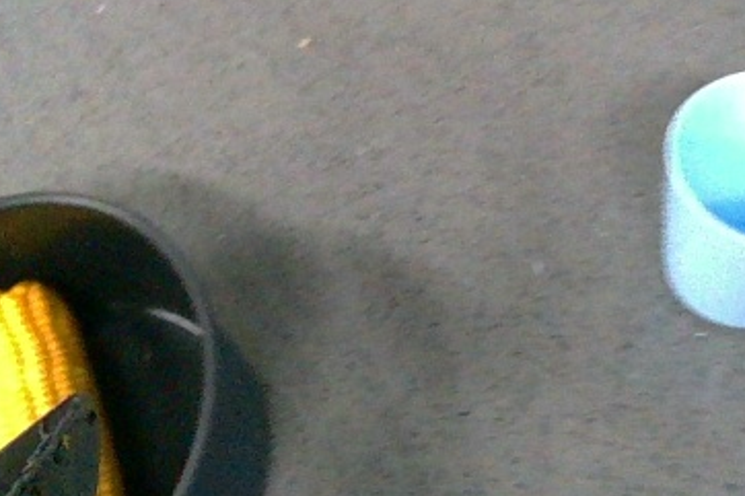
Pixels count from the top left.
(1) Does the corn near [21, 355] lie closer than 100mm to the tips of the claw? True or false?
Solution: false
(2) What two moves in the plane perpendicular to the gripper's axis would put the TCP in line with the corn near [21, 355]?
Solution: 144mm to the left; 136mm down
